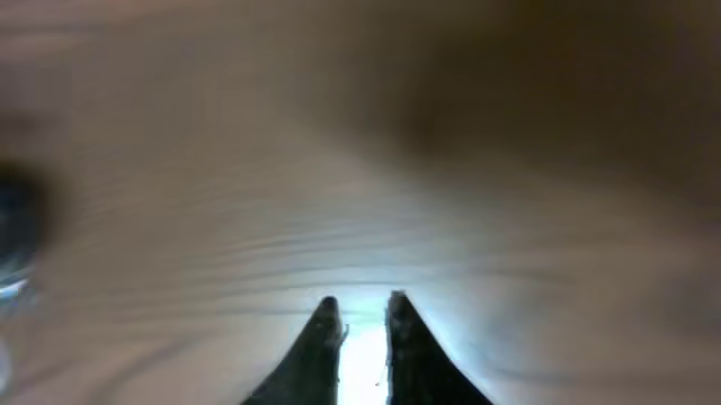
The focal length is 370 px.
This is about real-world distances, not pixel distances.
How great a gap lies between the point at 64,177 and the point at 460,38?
0.776ft

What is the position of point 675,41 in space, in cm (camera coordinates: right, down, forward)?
(13.6, -6.9, 15.5)

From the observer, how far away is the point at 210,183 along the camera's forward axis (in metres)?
0.200

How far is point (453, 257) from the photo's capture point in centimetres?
17.9

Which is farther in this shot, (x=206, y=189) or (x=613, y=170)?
(x=206, y=189)

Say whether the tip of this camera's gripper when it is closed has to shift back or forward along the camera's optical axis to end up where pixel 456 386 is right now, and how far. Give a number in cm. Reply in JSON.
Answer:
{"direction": "back", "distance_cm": 3.6}

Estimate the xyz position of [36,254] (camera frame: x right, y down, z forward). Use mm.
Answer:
(-200, 34, 225)

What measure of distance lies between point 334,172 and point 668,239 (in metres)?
0.156

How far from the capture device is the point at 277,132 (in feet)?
0.626

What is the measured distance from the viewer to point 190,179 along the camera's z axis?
0.202 meters

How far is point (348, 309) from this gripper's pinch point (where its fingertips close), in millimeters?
100

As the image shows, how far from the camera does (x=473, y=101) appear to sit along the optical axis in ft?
0.565

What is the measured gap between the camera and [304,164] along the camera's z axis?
0.622ft

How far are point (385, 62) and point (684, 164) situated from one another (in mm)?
140

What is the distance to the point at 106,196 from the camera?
0.698 feet

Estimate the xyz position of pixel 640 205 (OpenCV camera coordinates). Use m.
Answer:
(0.127, 0.002, 0.162)

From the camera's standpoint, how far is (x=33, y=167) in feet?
0.722

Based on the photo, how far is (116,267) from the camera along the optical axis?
0.708 ft

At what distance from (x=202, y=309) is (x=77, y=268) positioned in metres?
0.086

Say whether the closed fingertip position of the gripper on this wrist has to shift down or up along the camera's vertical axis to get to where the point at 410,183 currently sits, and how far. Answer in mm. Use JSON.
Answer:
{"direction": "up", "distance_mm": 43}

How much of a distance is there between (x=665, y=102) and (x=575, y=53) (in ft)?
0.143

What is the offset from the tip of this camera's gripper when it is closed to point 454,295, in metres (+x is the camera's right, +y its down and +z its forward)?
(0.048, 0.012, 0.086)

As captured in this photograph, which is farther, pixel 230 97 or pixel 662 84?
pixel 230 97

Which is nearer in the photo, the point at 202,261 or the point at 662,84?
the point at 662,84

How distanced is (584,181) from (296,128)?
140mm
